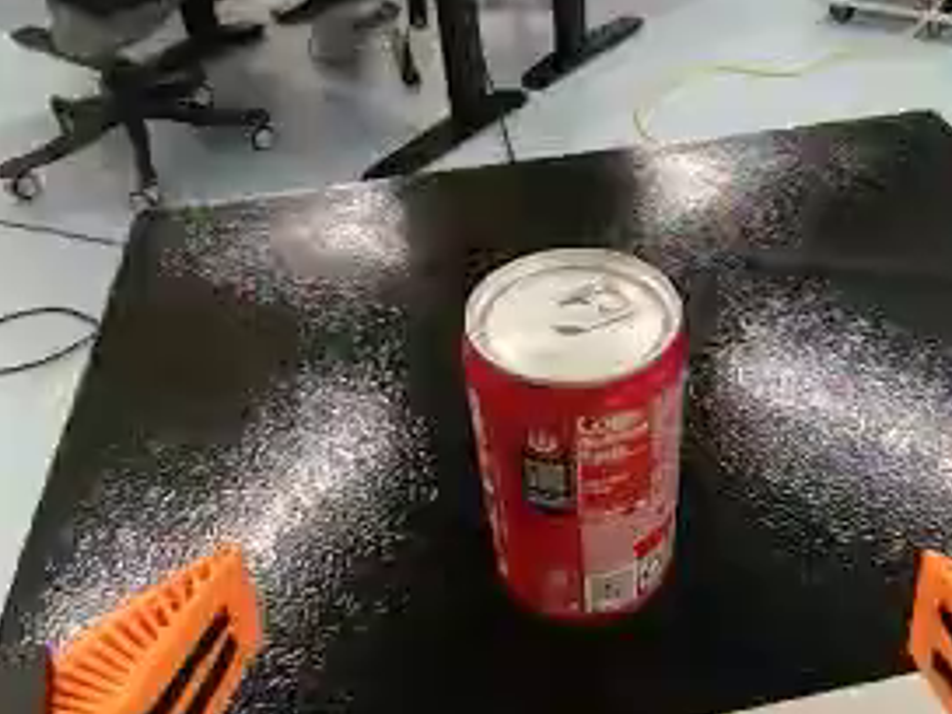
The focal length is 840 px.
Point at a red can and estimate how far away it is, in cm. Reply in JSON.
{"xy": [575, 351], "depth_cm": 20.0}
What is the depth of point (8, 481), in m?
1.364
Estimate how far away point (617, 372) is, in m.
0.194
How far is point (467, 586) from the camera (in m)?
0.285
